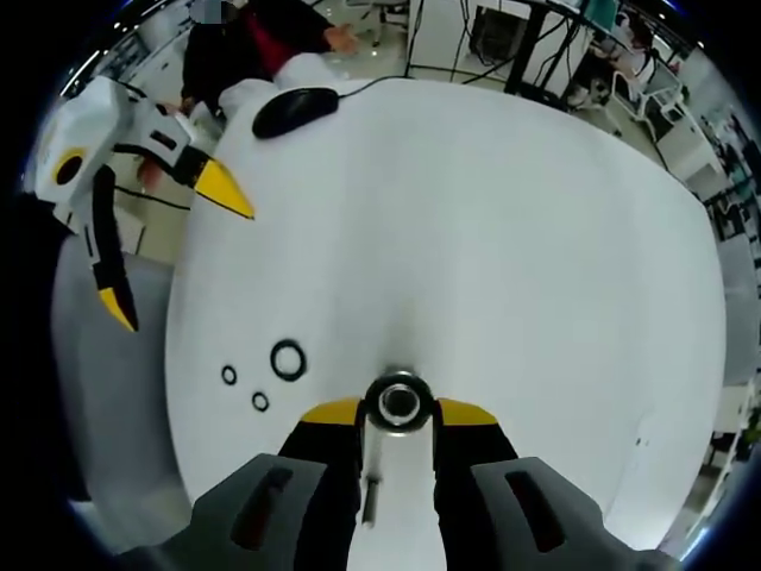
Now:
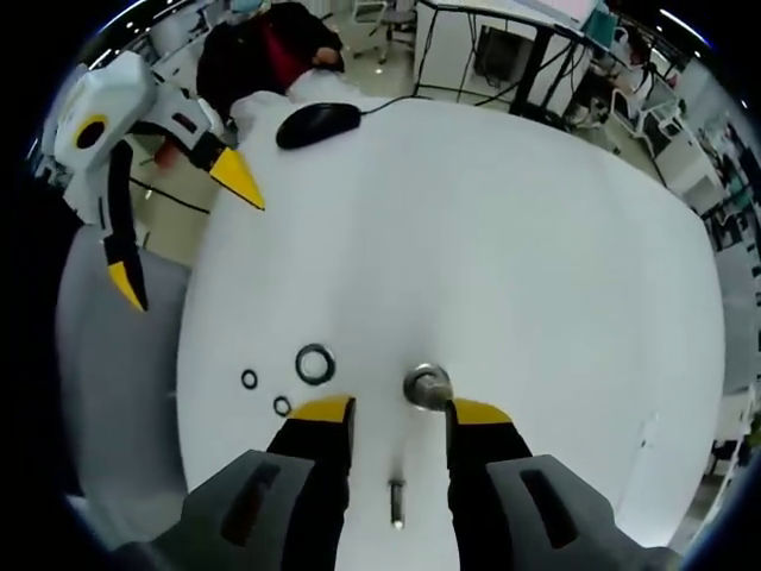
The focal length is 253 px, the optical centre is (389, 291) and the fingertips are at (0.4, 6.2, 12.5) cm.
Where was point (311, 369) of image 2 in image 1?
[285, 364]
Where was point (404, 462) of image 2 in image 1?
[381, 458]
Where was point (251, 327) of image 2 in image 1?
[230, 324]
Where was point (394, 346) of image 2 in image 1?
[372, 342]
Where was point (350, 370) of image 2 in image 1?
[327, 367]
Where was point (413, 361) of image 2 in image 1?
[393, 357]
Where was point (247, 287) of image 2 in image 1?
[226, 284]
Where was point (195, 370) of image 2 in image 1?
[181, 367]
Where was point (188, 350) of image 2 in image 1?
[174, 348]
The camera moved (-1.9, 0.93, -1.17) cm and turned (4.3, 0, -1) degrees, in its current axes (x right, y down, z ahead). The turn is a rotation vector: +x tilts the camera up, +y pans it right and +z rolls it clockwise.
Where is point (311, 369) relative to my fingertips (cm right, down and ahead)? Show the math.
Match in image 1: (285, 364)
Lens distortion: too large to triangulate
Depth ≈ 20.0 cm
Right of the camera ≈ -6.6 cm
Down from the camera ≈ 6.6 cm
Offset = (right, down, depth) - fingertips = (-6.6, 6.6, 20.0) - (0.4, 6.2, 12.5) = (-7.0, 0.4, 7.5) cm
If I closed now, would that point be between the fingertips? no
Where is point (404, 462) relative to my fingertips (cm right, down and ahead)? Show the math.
Match in image 1: (381, 458)
Lens distortion: large, but it mostly cancels out here
Without the rotation = (381, 458) rotated by (-4.3, 0, 1) degrees = (377, 487)
Shift in x = 377 - 404 = -27 px
Pixels from centre = 377 - 389 = -12 px
Depth = (focal length * move right - pixels from centre * move ahead) / shift = (253 * (-1.9) - (-12) * (-1.17)) / (-27) = (-480.7 - 14.04) / (-27) = -494.74 / (-27) = 18.3 cm
Right of the camera ≈ 1.4 cm
Down from the camera ≈ 14.9 cm
Offset = (right, down, depth) - fingertips = (1.4, 14.9, 18.3) - (0.4, 6.2, 12.5) = (1.0, 8.7, 5.8) cm
If I closed now, would that point be between the fingertips? no
